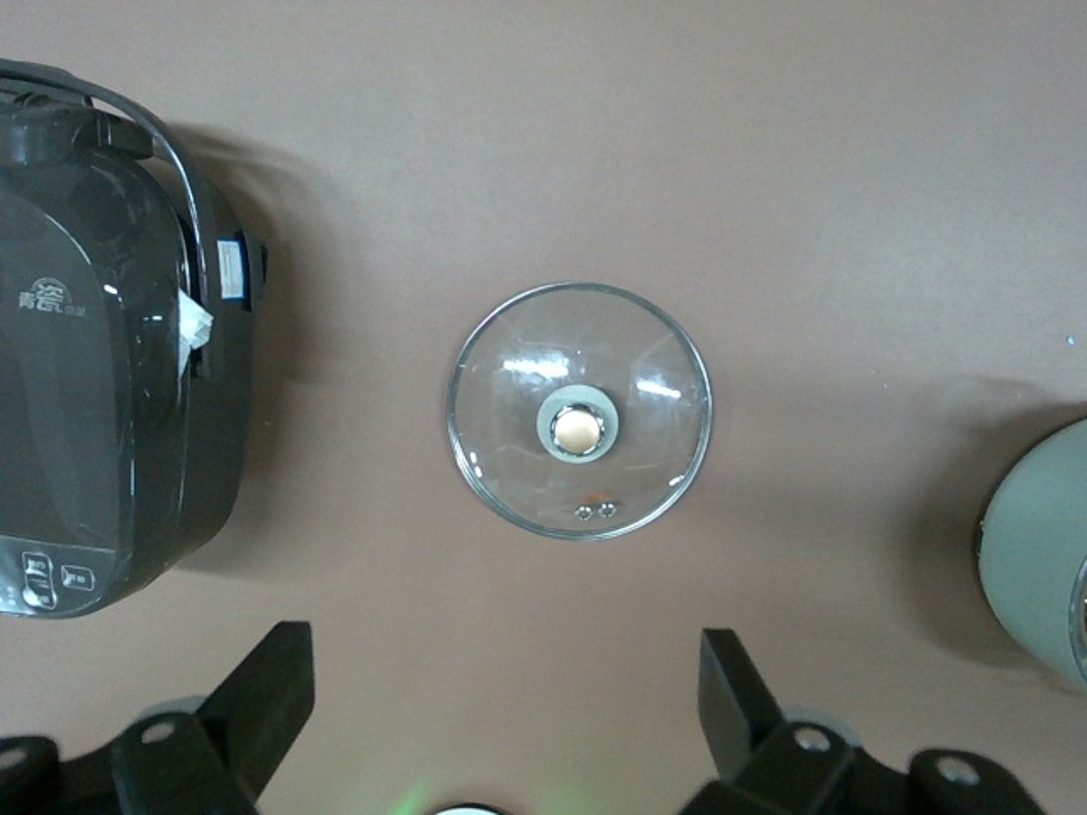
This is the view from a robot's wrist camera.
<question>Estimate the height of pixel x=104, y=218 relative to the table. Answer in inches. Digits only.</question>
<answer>6.9</answer>
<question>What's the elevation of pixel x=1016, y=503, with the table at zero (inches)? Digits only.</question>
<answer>2.0</answer>
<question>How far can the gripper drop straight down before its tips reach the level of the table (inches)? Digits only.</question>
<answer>17.7</answer>
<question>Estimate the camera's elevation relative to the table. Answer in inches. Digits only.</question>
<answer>23.5</answer>
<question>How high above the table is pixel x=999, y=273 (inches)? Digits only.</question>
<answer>0.0</answer>
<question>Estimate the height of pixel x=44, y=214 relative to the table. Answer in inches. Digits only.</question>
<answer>7.9</answer>
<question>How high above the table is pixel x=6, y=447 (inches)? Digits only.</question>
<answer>7.7</answer>
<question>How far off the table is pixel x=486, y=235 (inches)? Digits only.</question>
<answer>0.0</answer>
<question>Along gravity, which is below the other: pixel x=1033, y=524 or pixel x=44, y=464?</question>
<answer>pixel x=1033, y=524</answer>
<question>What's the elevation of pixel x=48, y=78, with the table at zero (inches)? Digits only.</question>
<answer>5.7</answer>
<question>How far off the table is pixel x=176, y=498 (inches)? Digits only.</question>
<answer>6.1</answer>
